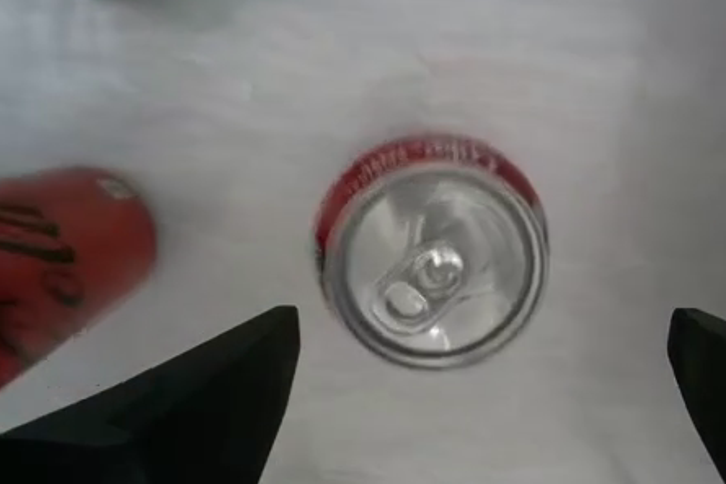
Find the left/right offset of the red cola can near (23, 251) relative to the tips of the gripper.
left: 12.9 cm

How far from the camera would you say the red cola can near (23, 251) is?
15.7 cm

